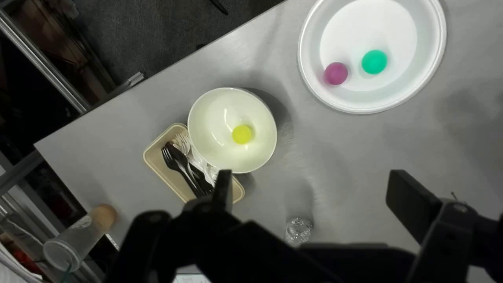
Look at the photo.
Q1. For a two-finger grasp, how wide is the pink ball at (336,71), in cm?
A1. I'd put it at 4.0cm.

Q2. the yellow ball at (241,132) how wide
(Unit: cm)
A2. Something like 4.0cm.

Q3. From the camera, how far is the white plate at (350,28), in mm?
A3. Around 486mm.

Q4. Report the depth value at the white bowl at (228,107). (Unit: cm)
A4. Close to 58.6cm.

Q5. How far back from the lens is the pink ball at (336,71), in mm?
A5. About 494mm.

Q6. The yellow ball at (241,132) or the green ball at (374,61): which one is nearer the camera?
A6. Going with the green ball.

